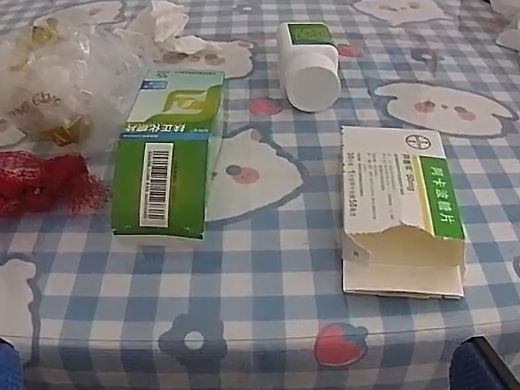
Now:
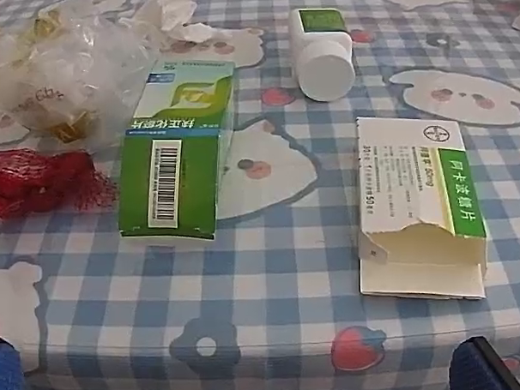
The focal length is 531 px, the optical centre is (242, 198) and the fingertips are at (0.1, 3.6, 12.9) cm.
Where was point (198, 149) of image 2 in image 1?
[188, 152]
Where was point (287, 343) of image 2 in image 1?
[271, 338]
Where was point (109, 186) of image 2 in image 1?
[101, 188]
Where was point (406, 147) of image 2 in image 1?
[389, 154]
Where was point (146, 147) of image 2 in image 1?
[139, 150]
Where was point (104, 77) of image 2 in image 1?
[99, 84]
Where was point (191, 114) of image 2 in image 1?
[183, 119]
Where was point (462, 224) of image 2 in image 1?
[441, 226]
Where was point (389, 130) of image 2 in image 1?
[372, 138]
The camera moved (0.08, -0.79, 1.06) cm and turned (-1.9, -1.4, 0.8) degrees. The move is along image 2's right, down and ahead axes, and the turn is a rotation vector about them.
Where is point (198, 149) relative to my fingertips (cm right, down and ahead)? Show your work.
Same point in image 1: (188, 152)
Lens distortion: small
Corrected for the turn = (188, 152) rotated by (1.9, 1.4, -0.8) degrees = (200, 135)
Shift in y = 135 - 149 = -14 px
Pixels from centre = 135 - 198 = -63 px
Depth = (focal length × move down - pixels from centre × move ahead) / shift = (531 × (-0.79) - (-63) × 1.06) / (-14) = (-419.49 - (-66.78)) / (-14) = -352.71 / (-14) = 25.2 cm
Right of the camera = (x - centre x) × depth / focal length = (198 - 242) × 25.2 / 531 = -2.1 cm
Down from the camera = (y - centre y) × depth / focal length = (149 - 198) × 25.2 / 531 = -2.3 cm
From the fingertips = (right, down, depth) - fingertips = (-2.1, -2.3, 25.2) - (0.1, 3.6, 12.9) = (-2.2, -5.9, 12.3) cm
Between the fingers? no
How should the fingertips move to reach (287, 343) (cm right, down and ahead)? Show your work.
Same point in image 1: (271, 338)
Lens distortion: small
Corrected for the turn = (271, 338) rotated by (1.9, 1.4, -0.8) degrees = (286, 319)
Shift in y = 319 - 343 = -24 px
Pixels from centre = 319 - 198 = 121 px
Depth = (focal length × move down - pixels from centre × move ahead) / shift = (531 × (-0.79) - 121 × 1.06) / (-24) = (-419.49 - 128.26) / (-24) = -547.75 / (-24) = 22.8 cm
Right of the camera ≈ 2.0 cm
Down from the camera ≈ 6.4 cm
From the fingertips = (right, down, depth) - fingertips = (2.0, 6.4, 22.8) - (0.1, 3.6, 12.9) = (1.9, 2.8, 9.9) cm
Between the fingers? no
